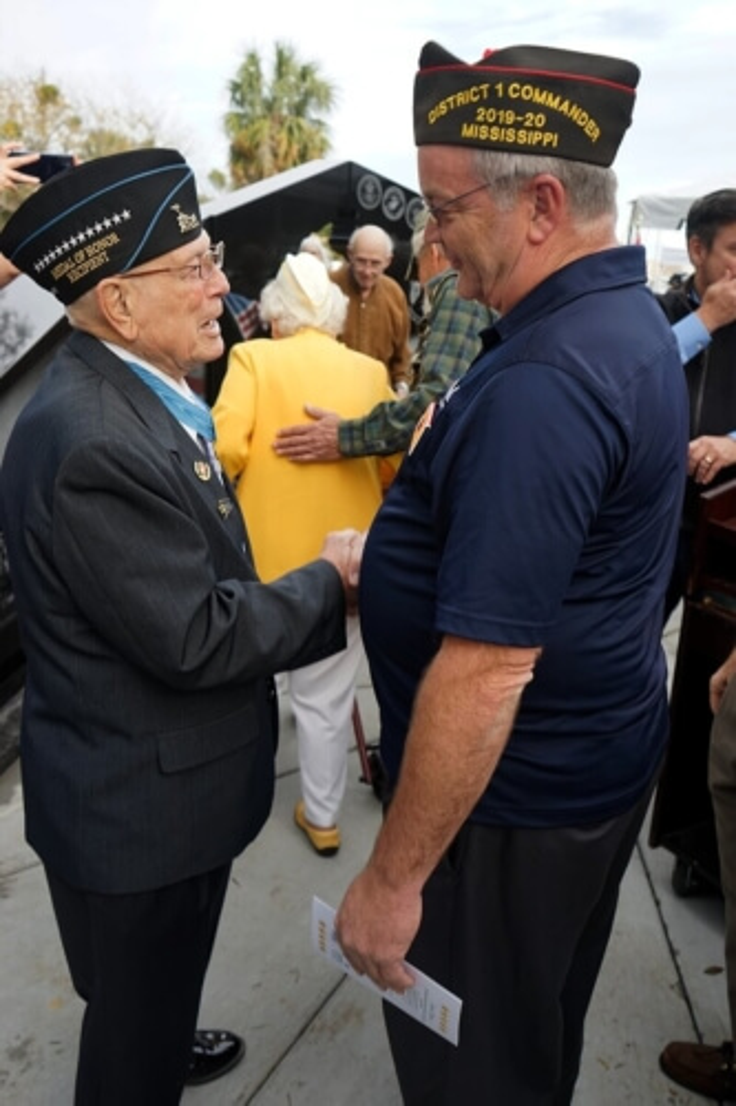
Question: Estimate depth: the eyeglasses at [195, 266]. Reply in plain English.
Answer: I'd say 1.91 m.

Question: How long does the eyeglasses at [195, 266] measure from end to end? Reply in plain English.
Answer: I'd put the eyeglasses at [195, 266] at 0.15 m.

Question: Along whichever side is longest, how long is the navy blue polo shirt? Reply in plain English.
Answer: Around 0.67 m long.

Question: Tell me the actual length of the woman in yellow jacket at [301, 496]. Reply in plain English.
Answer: About 1.33 m.

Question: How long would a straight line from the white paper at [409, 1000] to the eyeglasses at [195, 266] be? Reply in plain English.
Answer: That's roughly 1.02 m.

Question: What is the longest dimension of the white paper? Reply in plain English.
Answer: It measures roughly 0.23 m.

